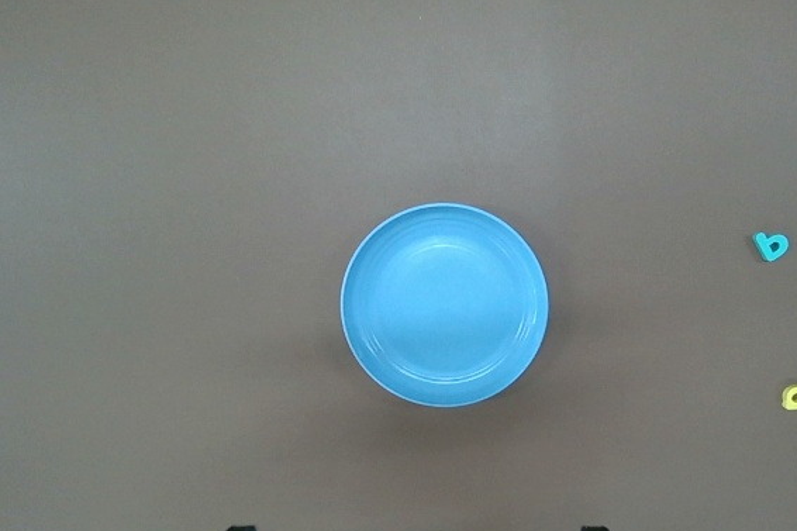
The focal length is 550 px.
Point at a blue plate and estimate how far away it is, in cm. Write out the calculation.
Pixel: (445, 289)
Opposite edges: (372, 233), (516, 376)
Apparent span = sqrt((516 - 372)^2 + (376 - 233)^2) = 203 px
True span: about 19.5 cm
Distance from the camera = focal length * true span / apparent span = 550 * 19.5 / 203 = 52.8 cm
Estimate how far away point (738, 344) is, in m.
0.553
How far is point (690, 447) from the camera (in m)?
0.579
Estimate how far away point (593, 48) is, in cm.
49.2
